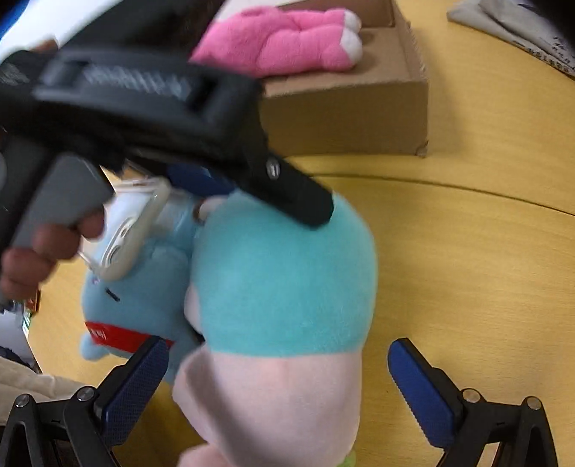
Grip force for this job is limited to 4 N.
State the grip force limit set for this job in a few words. 4 N
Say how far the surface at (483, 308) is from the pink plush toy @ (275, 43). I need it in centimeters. About 38.4 cm.
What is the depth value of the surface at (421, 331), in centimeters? About 15.3 cm.
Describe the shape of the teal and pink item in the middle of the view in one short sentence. It is a plump, rounded form, longer than it is wide.
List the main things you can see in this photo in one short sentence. I can see several plush toys, a cardboard box, a grey cloth, a wooden surface, part of a hand and a black gripper.
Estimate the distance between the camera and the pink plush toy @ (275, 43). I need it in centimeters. About 29.8 cm.
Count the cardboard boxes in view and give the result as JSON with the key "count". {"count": 1}
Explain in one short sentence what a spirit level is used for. A spirit level is used to check whether a surface is perfectly horizontal or vertical.
